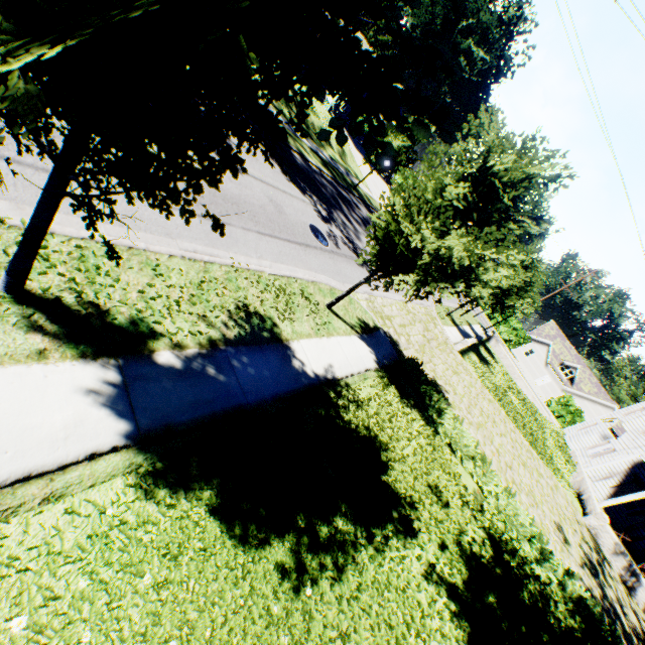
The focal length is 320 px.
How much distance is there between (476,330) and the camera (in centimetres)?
3272

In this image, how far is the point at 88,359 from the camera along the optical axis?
3908mm

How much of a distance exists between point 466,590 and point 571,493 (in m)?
18.0

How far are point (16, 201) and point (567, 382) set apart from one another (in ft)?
222

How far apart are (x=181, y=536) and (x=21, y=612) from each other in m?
1.34

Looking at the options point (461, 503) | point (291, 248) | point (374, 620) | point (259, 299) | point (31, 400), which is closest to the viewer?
point (31, 400)

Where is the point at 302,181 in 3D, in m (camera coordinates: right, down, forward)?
(-0.92, -6.56, 15.05)

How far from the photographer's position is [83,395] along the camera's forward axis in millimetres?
3664

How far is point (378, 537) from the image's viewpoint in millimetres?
5707

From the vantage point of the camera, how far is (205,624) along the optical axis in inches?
129

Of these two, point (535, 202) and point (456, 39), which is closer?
point (535, 202)

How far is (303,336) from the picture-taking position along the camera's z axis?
25.6 ft

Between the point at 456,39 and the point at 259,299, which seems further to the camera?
the point at 456,39

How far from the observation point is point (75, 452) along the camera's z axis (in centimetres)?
334

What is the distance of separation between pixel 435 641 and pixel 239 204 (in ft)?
33.6

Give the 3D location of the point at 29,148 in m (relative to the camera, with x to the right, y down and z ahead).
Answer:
(-1.93, -1.14, 2.12)

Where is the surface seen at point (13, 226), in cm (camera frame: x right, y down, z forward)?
(-391, -122, 408)

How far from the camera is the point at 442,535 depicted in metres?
6.98

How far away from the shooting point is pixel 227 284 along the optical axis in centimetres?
666

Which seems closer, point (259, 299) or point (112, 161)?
point (112, 161)

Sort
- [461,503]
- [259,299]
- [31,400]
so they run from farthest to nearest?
[461,503] > [259,299] > [31,400]

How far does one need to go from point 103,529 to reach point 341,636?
128 inches

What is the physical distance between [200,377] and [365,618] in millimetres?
4180
